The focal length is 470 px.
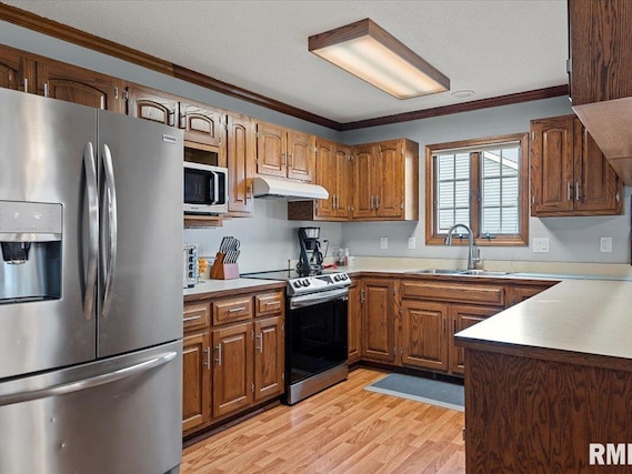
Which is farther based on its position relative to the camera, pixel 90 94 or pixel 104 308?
pixel 90 94

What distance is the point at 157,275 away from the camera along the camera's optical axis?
7.23 ft

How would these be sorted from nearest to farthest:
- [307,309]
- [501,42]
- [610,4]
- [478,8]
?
[610,4] < [478,8] < [501,42] < [307,309]

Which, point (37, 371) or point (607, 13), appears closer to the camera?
point (607, 13)

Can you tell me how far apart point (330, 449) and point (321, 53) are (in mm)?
2256

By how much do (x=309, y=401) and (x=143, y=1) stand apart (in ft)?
8.83

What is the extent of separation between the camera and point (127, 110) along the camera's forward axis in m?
2.62

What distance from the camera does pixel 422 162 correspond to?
4.42 metres

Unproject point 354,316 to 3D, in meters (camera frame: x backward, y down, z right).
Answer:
(-4.04, 0.69, 0.34)

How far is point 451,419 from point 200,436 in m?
1.58

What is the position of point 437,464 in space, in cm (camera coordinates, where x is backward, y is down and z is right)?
(-241, 118, 63)

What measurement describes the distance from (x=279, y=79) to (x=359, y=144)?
130cm

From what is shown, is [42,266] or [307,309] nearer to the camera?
[42,266]

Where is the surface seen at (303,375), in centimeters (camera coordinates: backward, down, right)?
(-338, 101, -9)

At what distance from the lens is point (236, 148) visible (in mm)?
3300

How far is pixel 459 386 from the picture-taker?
3611mm

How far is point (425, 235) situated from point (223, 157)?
2.12 meters

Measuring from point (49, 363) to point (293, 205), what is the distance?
2686mm

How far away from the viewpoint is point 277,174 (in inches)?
144

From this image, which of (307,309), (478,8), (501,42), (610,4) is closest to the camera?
(610,4)

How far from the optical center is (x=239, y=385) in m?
2.93

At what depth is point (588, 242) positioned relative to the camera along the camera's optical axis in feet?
11.8

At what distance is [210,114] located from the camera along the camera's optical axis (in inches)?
122
